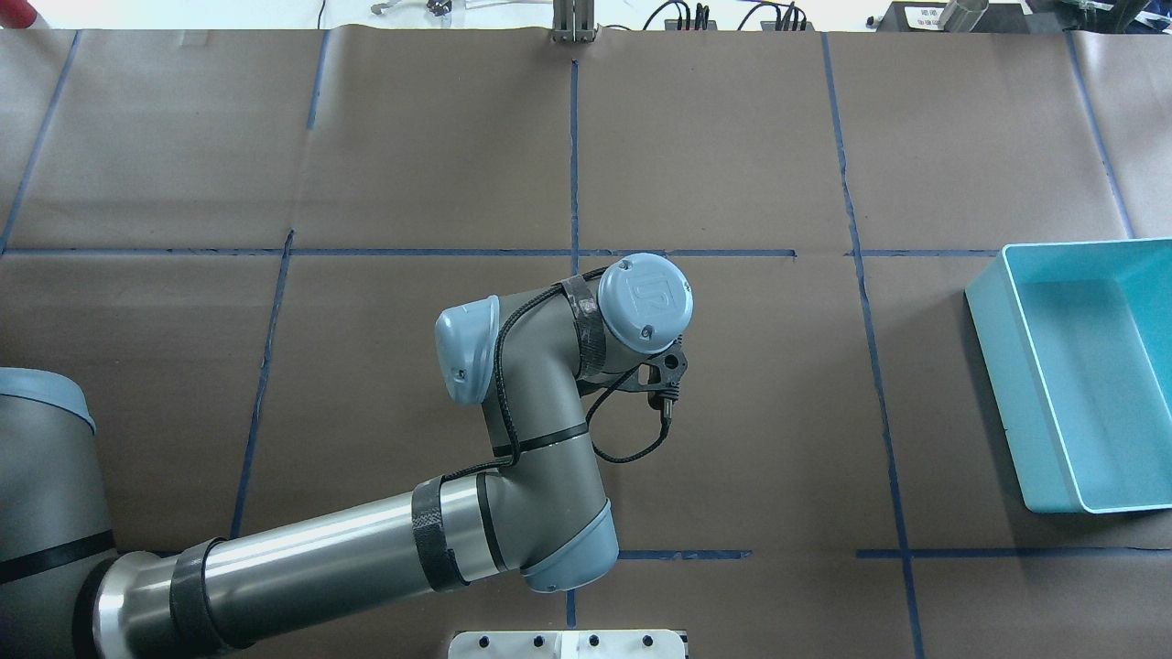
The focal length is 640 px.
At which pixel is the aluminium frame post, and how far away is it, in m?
(572, 20), 0.991 m
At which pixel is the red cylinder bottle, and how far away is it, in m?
(14, 14), 1.141 m
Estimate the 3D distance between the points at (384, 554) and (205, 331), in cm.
56.8
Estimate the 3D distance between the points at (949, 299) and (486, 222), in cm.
65.0
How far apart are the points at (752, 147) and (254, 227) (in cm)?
73.6
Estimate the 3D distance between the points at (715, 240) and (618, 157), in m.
0.194
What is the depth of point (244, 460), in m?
0.791
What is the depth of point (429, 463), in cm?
79.4
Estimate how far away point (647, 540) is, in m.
0.764
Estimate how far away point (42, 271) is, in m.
0.875
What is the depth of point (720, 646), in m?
0.724
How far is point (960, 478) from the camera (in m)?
0.793
